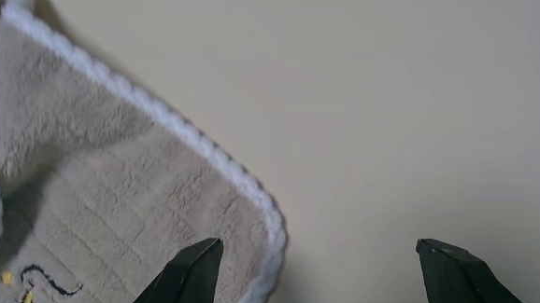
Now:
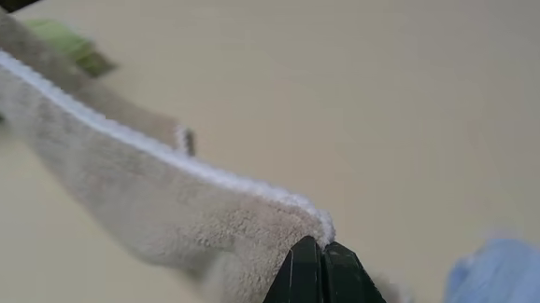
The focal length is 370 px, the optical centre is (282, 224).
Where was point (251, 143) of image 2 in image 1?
out of view
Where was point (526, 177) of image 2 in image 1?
out of view
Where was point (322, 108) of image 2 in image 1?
out of view
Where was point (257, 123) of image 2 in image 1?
out of view
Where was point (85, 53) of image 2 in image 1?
out of view
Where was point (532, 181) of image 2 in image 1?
out of view
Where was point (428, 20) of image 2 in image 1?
out of view
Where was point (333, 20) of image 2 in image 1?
out of view
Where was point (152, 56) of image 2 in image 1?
out of view
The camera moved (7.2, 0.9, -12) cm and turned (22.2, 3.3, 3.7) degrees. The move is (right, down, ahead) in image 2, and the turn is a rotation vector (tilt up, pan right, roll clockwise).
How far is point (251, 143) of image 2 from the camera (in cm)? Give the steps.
Match in image 1: out of view, so can't triangulate
Depth by eye ≈ 36.0 cm
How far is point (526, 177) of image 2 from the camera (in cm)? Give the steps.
Match in image 1: out of view, so can't triangulate
Depth by eye ≈ 31.2 cm
